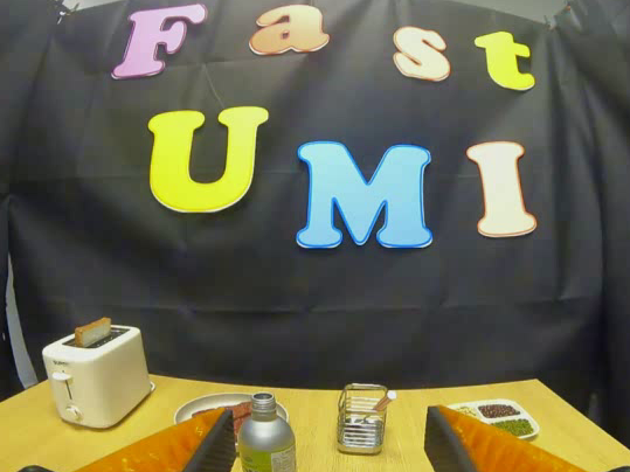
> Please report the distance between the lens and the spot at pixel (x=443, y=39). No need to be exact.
0.85 metres
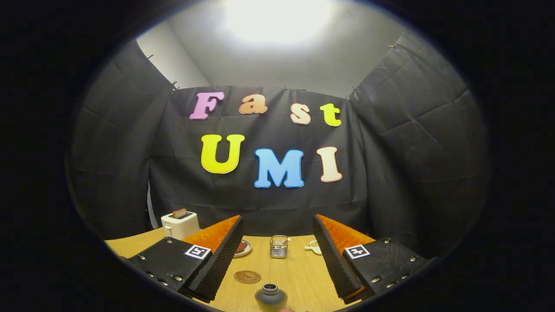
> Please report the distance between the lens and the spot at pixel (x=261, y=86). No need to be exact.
1.03 metres
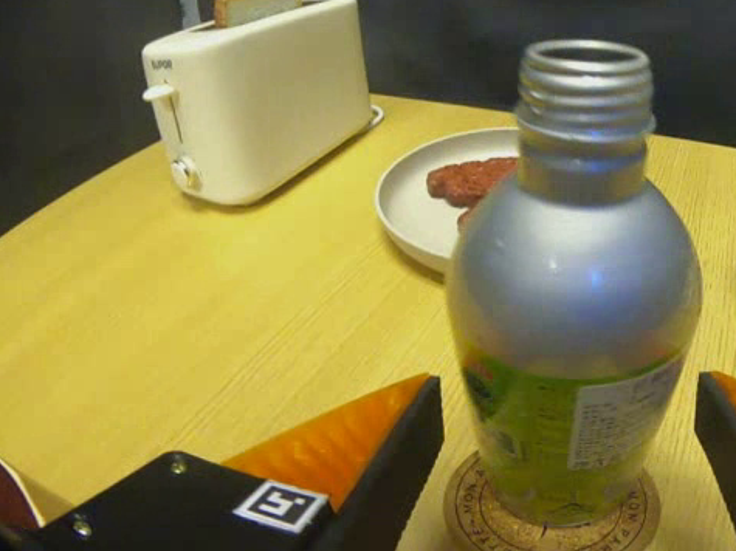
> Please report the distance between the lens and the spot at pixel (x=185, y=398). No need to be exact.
0.30 metres
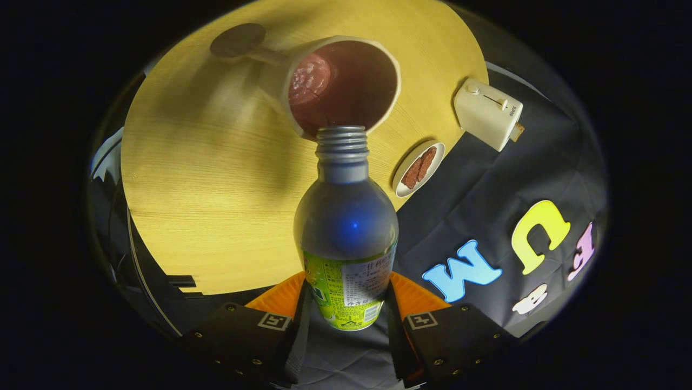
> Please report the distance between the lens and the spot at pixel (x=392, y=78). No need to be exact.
0.11 metres
